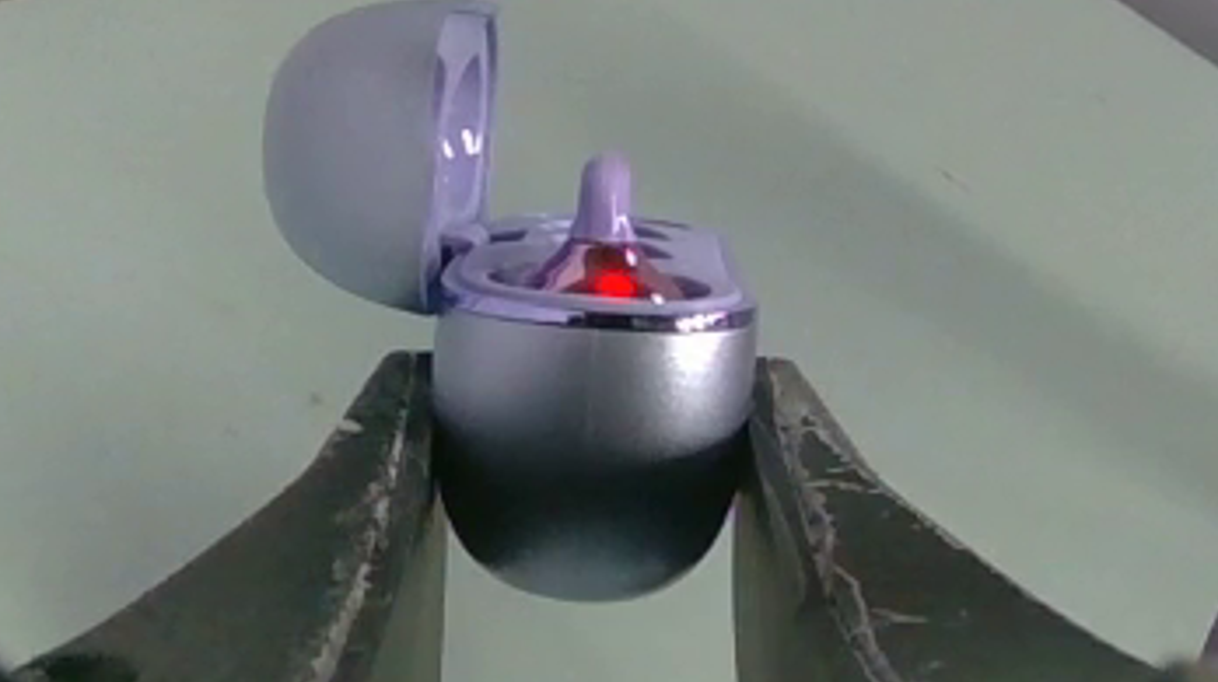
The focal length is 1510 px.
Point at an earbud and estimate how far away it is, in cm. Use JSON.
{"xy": [589, 306], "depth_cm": 11.8}
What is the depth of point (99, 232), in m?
0.569
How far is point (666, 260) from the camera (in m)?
0.125
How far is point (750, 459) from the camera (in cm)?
12.2
